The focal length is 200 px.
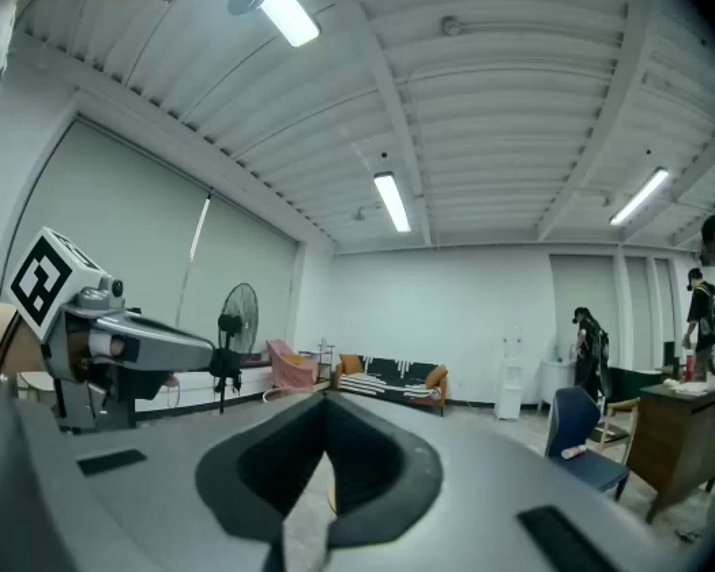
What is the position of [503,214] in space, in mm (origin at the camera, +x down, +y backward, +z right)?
(-1095, -2818, 2266)

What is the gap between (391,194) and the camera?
211.7cm

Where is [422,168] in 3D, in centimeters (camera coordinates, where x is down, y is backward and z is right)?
(-135.0, -218.2, 77.7)

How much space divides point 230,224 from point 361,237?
2463mm

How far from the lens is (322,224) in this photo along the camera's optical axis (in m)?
3.631

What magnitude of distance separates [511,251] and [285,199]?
12.926ft

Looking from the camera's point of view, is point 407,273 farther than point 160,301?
Yes

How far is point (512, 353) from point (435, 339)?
49.48 inches

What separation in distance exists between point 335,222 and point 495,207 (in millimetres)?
2558

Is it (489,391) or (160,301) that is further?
(489,391)

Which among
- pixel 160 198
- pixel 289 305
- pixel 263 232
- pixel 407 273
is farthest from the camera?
pixel 407 273

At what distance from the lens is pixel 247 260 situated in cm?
262.4

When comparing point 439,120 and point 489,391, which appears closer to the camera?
point 439,120

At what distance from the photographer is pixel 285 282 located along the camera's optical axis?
3345mm

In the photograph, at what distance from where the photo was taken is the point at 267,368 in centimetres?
278.3

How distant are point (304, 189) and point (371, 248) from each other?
1.853 meters

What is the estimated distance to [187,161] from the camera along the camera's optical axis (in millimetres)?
1542

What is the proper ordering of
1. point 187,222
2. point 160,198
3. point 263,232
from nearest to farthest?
point 160,198, point 187,222, point 263,232

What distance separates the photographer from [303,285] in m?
3.454

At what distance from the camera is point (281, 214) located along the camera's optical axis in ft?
9.492

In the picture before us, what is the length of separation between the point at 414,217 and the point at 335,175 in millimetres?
1475

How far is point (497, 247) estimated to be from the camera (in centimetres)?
341.5

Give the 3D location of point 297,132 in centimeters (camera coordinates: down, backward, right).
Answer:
(-156.1, -174.8, -56.2)
